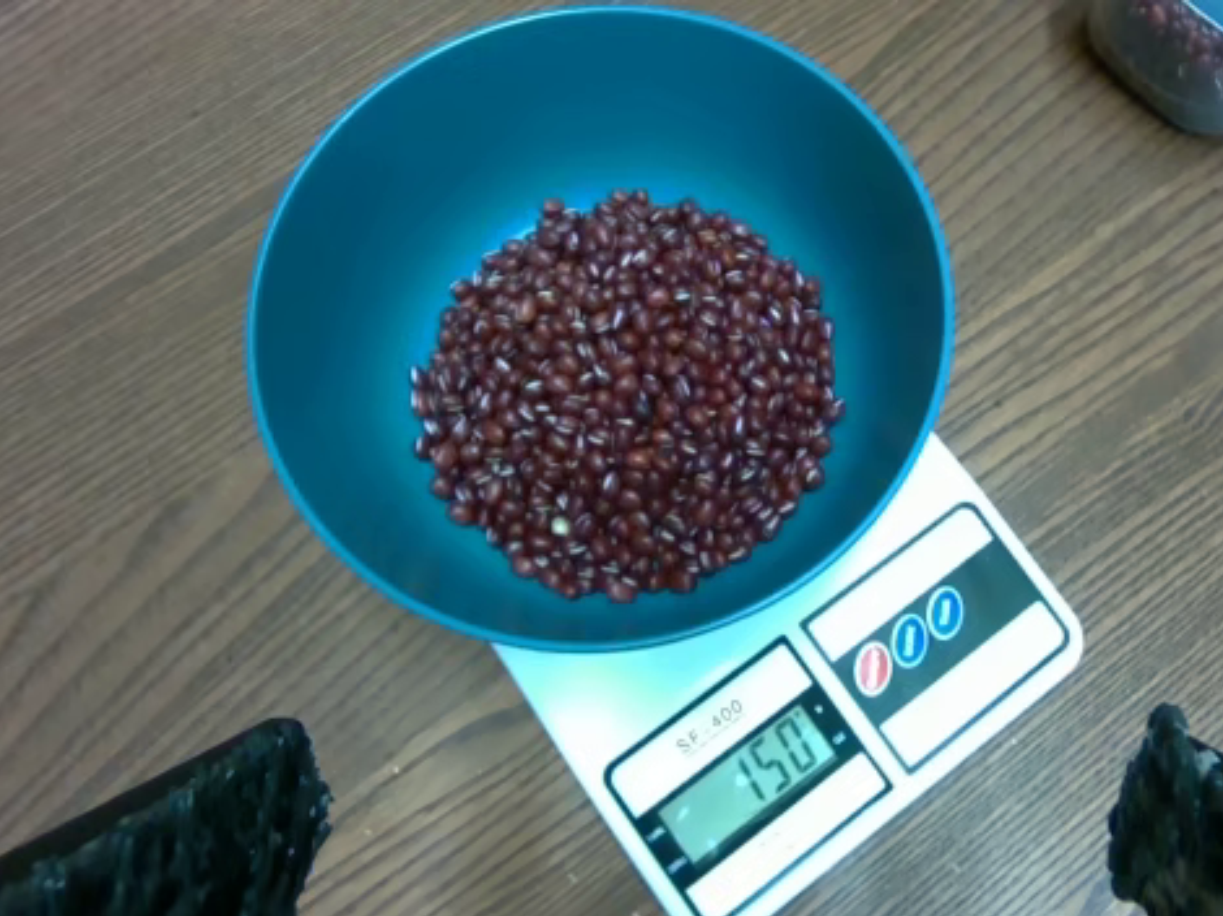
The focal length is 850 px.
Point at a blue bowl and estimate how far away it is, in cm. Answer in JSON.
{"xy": [571, 105], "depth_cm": 24.5}
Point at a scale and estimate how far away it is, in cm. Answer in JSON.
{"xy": [758, 737], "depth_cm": 25.4}
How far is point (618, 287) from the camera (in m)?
0.252
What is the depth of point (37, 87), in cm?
34.1
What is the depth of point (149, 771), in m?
0.266
